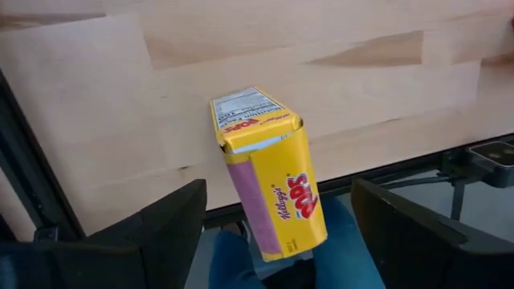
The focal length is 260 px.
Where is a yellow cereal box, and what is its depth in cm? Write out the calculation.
Position in the image: (261, 136)
Edges: (234, 183), (309, 158)
Size in pixels = sqrt((309 - 234)^2 + (183 - 158)^2) = 79 px
True size: about 3.7 cm
Distance from the camera = focal length * true size / size in pixels = 260 * 3.7 / 79 = 12.2 cm
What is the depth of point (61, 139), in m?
0.22
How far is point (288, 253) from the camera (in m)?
0.14
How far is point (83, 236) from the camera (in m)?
0.24
